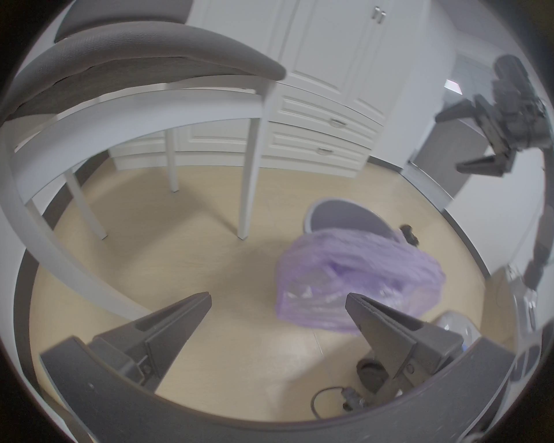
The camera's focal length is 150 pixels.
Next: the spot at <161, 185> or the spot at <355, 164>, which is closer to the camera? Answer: spot at <161, 185>
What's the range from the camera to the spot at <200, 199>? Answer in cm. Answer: 54.3
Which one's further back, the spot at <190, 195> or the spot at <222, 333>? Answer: spot at <190, 195>
